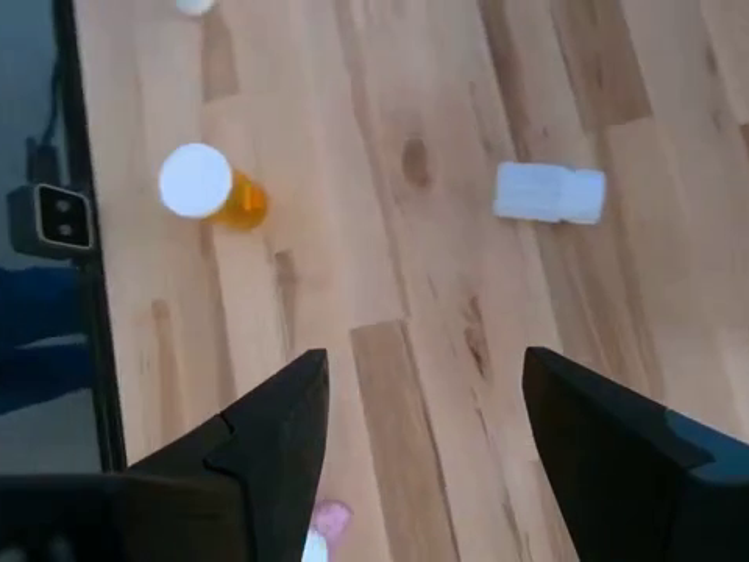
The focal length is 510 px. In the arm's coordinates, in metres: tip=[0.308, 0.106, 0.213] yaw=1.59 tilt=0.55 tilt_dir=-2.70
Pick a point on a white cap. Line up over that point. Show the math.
White cap: pixel (197, 174)
Where the gripper would land: (487, 358)
Error right in the image ≈ -0.165 m
Error up in the image ≈ 0.108 m
Image right, in the arm's axes = (cos(yaw), sin(yaw)) = (cos(1.59), sin(1.59)) = (-0.019, 1.000)
Image up, in the arm's axes = (-sin(yaw), cos(yaw)) = (-1.000, -0.019)
Move = error right * image right + error up * image up = -0.165 * (-0.019, 1.000) + 0.108 * (-1.000, -0.019) = (-0.105, -0.167) m
Goal = tip + move = (0.308, 0.106) + (-0.105, -0.167) = (0.203, -0.061) m
Distance to move = sqrt((-0.105)^2 + (-0.167)^2) = 0.197 m
Lined up before the move (within 0.02 m)? 0.197 >= 0.02, so no
